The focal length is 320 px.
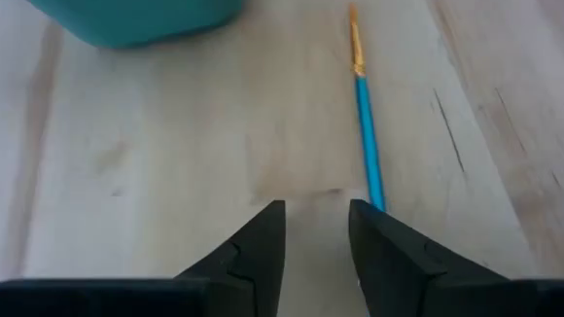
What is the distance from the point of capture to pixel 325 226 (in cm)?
11.1

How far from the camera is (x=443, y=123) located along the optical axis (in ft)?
0.39

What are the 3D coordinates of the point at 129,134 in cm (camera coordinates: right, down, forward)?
(-6.4, -1.0, 13.5)

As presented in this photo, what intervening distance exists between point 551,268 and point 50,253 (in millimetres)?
175

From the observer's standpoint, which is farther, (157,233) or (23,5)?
(23,5)

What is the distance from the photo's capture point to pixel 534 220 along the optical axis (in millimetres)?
103

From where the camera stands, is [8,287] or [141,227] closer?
[8,287]

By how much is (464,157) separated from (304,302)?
77 millimetres

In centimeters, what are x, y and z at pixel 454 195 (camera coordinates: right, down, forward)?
(6.1, 1.3, 10.9)

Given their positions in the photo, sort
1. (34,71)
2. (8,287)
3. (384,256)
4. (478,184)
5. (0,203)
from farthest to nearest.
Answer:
(34,71)
(0,203)
(478,184)
(384,256)
(8,287)

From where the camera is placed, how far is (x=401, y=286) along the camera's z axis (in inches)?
2.69

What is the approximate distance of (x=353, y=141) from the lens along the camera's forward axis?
121 mm

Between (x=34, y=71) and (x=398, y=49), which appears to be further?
(x=34, y=71)

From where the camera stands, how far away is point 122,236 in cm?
11.9

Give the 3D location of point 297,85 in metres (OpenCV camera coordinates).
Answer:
(0.006, -0.031, 0.133)

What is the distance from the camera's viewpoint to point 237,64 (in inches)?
5.54

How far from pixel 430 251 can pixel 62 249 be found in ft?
0.42

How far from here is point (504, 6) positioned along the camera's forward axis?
5.30 inches

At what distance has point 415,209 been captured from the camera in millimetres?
109

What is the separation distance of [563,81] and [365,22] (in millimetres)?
82

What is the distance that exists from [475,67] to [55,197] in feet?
0.59

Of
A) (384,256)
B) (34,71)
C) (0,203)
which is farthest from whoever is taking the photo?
(34,71)

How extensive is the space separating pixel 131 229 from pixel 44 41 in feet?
0.38
